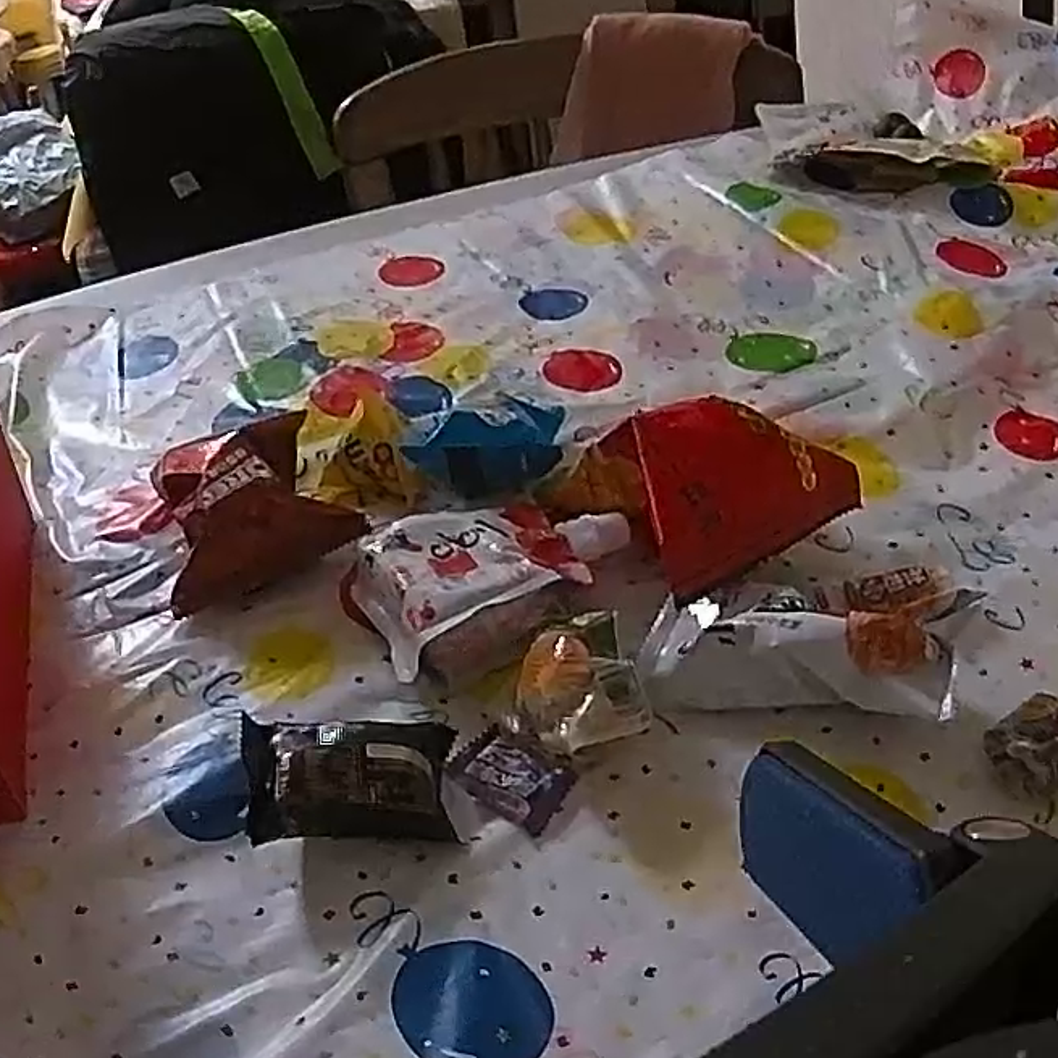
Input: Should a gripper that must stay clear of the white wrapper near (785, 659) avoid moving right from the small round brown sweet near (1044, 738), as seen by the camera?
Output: no
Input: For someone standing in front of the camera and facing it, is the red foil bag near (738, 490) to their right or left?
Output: left
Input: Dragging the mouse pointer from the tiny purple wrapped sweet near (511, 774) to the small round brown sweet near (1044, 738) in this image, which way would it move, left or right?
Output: right
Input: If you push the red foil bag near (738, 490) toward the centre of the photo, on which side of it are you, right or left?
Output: right
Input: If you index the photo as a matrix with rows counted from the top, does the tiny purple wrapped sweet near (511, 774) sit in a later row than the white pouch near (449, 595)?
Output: yes
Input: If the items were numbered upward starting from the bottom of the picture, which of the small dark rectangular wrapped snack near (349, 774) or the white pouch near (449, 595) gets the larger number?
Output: the white pouch
